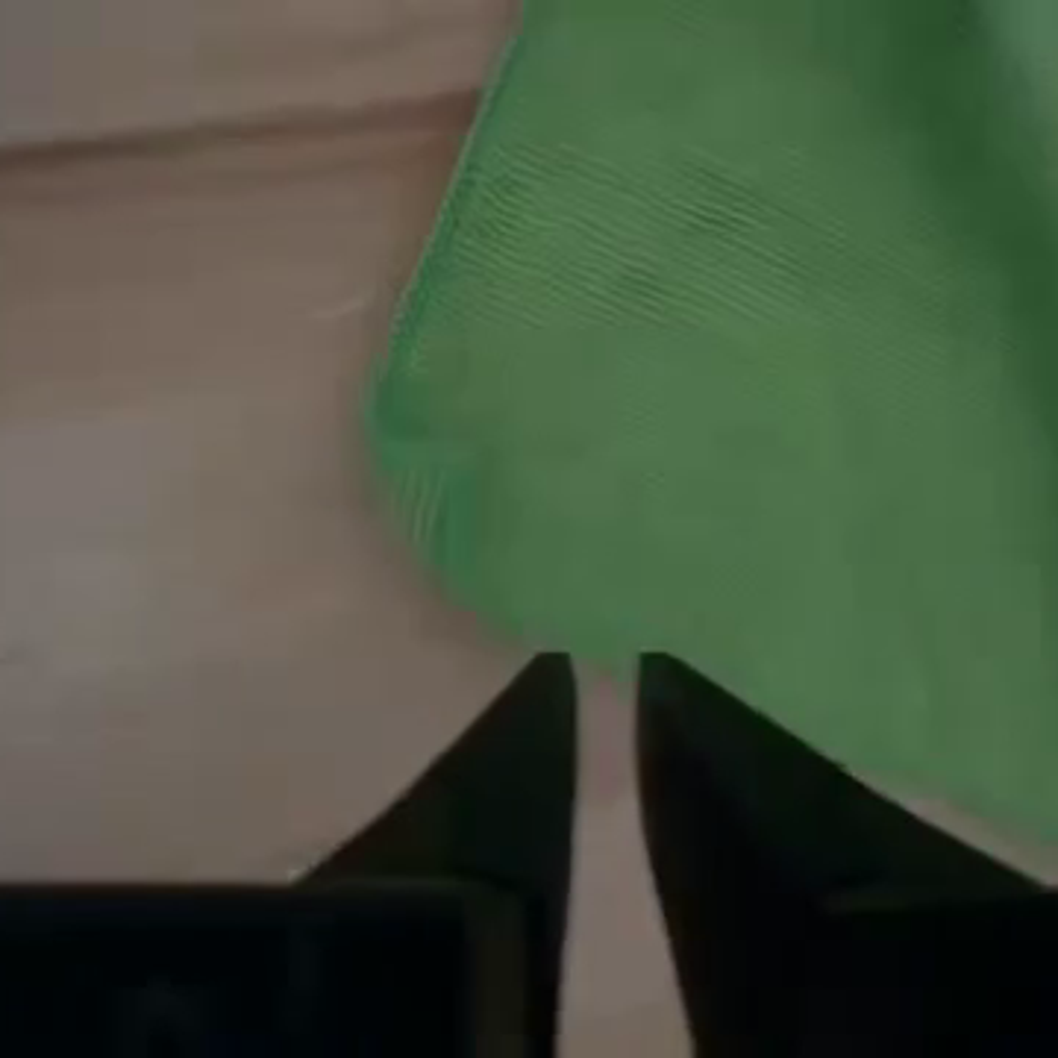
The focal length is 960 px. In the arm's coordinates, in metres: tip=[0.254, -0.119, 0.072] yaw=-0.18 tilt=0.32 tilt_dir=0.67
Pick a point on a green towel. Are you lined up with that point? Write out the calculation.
Green towel: pixel (918, 395)
Where the gripper would land: (500, 593)
Error right in the picture: about 0.086 m
Error up in the picture: about 0.039 m
Picture right, in the arm's axes = (cos(yaw), sin(yaw)) = (cos(-0.18), sin(-0.18)) = (0.984, -0.179)
Picture up, in the arm's axes = (-sin(yaw), cos(yaw)) = (0.179, 0.984)
Move = error right * picture right + error up * picture up = 0.086 * (0.984, -0.179) + 0.039 * (0.179, 0.984) = (0.092, 0.023) m
Target = tip + move = (0.254, -0.119) + (0.092, 0.023) = (0.346, -0.096) m
Distance to move = sqrt(0.092^2 + 0.023^2) = 0.095 m
Lined up (within 0.02 m)? 0.095 >= 0.02, so no
